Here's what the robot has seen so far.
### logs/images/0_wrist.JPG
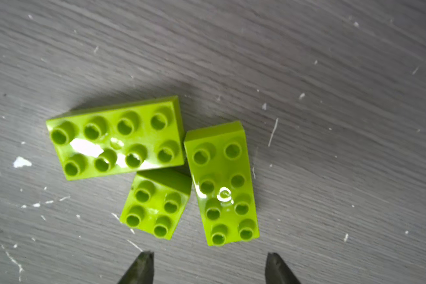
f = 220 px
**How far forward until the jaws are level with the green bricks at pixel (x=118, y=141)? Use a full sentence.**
The gripper's remaining advance to be level with the green bricks at pixel (x=118, y=141) is 3.4cm.

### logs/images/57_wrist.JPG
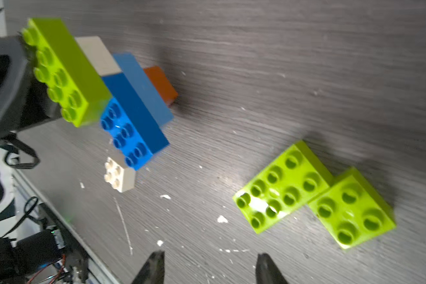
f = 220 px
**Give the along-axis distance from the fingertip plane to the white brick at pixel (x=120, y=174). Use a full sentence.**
Along the tool axis, the white brick at pixel (x=120, y=174) sits beyond the tool tip by 15.3cm.

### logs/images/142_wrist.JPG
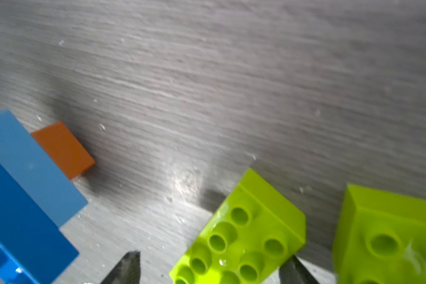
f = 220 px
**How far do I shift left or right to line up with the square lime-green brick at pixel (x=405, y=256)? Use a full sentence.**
The lateral shift required before the jaws line up with the square lime-green brick at pixel (x=405, y=256) is 5.4cm right.

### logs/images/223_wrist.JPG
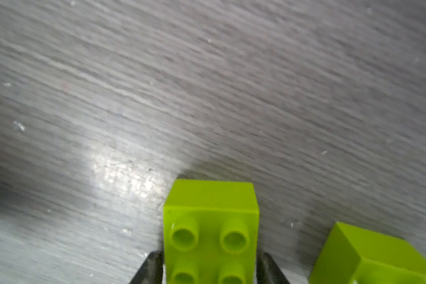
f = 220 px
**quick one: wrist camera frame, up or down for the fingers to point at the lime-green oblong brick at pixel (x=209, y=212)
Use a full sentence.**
To be aimed dead at the lime-green oblong brick at pixel (x=209, y=212), I should move in my camera view up.

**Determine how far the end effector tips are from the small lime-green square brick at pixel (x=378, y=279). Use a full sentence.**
Right now, the small lime-green square brick at pixel (x=378, y=279) is 5.3cm from the gripper tips.

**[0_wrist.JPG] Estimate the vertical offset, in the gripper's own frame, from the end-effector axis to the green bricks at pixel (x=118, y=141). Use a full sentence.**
The up/down move of the end effector in its own frame that lines it up with the green bricks at pixel (x=118, y=141) is 3.8cm up.

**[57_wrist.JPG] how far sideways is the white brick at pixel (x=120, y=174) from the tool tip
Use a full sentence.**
In the left-right direction, the white brick at pixel (x=120, y=174) is displaced from the claw by 12.5cm left.

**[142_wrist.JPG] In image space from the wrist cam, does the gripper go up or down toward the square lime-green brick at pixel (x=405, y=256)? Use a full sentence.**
Pointing the TCP at the square lime-green brick at pixel (x=405, y=256) means moving it in the image up.

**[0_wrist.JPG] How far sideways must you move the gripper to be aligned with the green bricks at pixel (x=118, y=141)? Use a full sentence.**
The off-center distance of the green bricks at pixel (x=118, y=141) from the gripper centerline is 5.5cm left.

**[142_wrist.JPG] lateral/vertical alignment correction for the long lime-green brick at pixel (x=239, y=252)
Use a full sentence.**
Centering the claw on the long lime-green brick at pixel (x=239, y=252) means moving it 0.4cm right and 0.7cm up.

